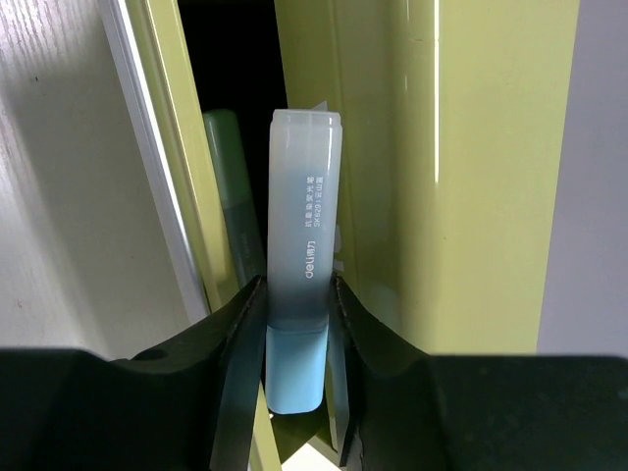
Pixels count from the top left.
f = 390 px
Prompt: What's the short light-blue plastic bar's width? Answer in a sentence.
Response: From the image, the width of the short light-blue plastic bar is estimated at 2.2 centimetres.

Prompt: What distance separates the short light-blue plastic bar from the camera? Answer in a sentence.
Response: The short light-blue plastic bar has a depth from the camera of 13.6 centimetres.

